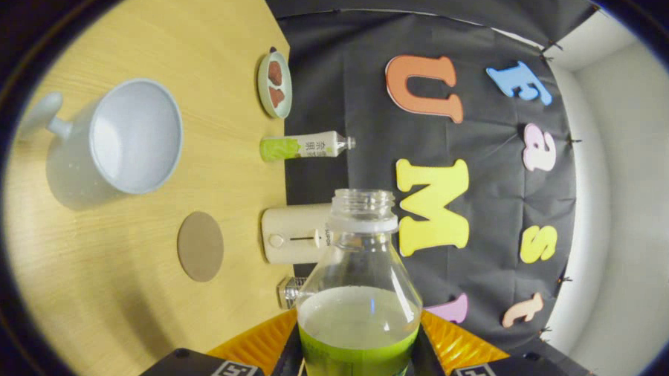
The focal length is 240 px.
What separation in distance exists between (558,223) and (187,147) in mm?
1451

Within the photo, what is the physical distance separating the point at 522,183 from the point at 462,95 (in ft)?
1.625

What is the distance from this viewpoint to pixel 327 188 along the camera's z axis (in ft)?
2.524

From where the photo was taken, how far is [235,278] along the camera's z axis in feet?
1.351

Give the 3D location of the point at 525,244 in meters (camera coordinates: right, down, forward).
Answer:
(0.848, 0.266, 0.790)

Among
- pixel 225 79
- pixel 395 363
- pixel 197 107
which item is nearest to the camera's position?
pixel 395 363

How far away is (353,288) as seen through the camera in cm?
9.6

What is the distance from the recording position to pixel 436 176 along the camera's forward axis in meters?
0.784

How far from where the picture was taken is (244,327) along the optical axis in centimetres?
37.9

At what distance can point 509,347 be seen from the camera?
710 mm

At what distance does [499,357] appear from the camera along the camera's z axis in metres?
0.057

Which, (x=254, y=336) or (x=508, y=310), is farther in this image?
(x=508, y=310)

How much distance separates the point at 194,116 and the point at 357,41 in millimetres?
707

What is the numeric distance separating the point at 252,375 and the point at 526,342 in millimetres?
1502

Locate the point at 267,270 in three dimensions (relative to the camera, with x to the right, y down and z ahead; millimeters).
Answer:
(-170, 227, 547)

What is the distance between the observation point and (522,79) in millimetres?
749

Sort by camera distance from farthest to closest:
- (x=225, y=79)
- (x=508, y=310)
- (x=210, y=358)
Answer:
(x=508, y=310) → (x=225, y=79) → (x=210, y=358)

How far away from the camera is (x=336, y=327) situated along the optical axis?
0.286 ft

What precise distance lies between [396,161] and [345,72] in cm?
40.4

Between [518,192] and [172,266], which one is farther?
[518,192]

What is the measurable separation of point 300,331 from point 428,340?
0.063 metres

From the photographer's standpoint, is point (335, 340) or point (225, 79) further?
point (225, 79)

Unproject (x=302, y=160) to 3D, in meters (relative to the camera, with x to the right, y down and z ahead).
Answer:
(-0.102, -0.101, 0.763)
